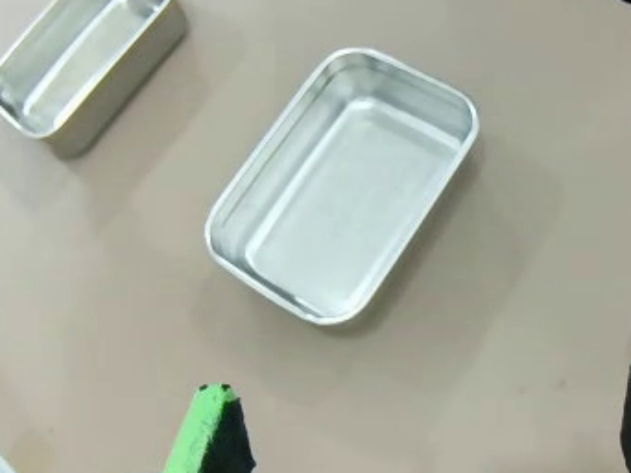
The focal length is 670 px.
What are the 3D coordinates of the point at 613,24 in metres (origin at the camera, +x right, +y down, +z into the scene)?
(0.238, -0.174, 0.490)

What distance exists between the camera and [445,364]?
43.3 centimetres

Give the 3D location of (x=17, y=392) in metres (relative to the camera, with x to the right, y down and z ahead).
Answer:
(-0.249, 0.126, 0.508)

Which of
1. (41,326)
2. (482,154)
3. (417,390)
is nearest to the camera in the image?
(417,390)

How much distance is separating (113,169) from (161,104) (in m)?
0.069

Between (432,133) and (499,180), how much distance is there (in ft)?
0.208

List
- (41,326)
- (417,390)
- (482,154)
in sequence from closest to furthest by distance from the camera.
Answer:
(417,390) → (482,154) → (41,326)

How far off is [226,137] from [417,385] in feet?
0.817

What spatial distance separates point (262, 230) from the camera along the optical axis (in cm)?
50.2

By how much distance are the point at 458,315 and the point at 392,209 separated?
0.091 m

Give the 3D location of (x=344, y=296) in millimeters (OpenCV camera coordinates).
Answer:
(19, 42, 466)

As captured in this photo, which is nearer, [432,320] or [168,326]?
[432,320]

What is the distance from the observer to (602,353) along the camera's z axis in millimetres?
409

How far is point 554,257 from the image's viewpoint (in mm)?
439

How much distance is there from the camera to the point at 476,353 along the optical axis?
1.413 feet

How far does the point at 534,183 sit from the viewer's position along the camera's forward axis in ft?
1.512

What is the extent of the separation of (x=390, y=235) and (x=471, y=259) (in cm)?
6.0

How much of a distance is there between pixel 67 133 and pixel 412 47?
0.961ft

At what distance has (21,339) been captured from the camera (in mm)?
524

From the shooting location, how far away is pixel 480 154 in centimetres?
47.9

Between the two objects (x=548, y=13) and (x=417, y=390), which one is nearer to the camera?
(x=417, y=390)

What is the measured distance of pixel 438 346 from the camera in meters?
0.439

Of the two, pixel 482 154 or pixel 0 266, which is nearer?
pixel 482 154
